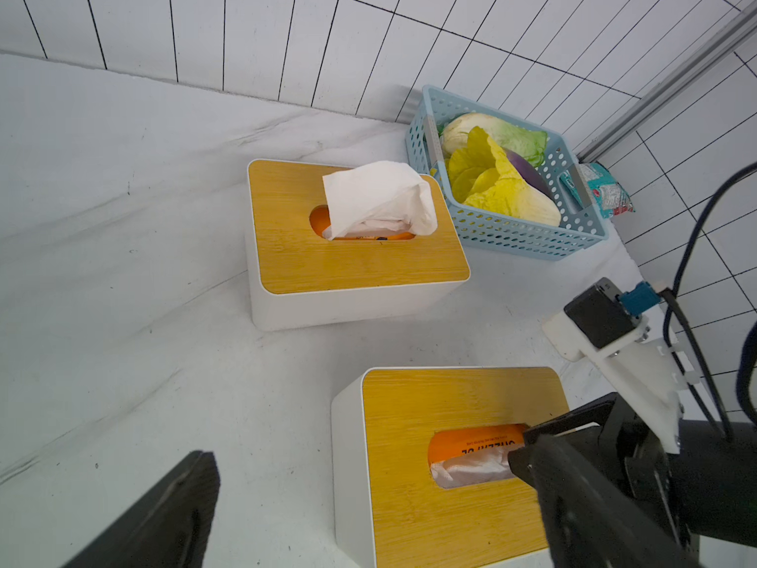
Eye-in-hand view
Estimate how far the box seen at (318, 280) sits to the left or right of the gripper tips. Use centimetres. Tell me briefly.
Answer:
Around 3.1 cm left.
From fingertips to the light blue basket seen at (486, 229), what's the distance? Use centimetres. Tell me briefly.
Answer:
Approximately 41.0 cm.
Which one, up or down in the camera frame, makes the tool point straight at the white tissue paper seen at (378, 196)? Tell me briefly.
Answer:
In the picture, up.
What's the horizontal offset of the white tissue paper seen at (378, 196) from the tool tip in this view? Use centimetres. Tell me briefly.
Answer:
Maybe 1.7 cm right.
remaining gripper advance to the white tissue paper seen at (378, 196)? Use centimetres. Tell me briefly.
Answer:
The white tissue paper seen at (378, 196) is 20.4 cm ahead.
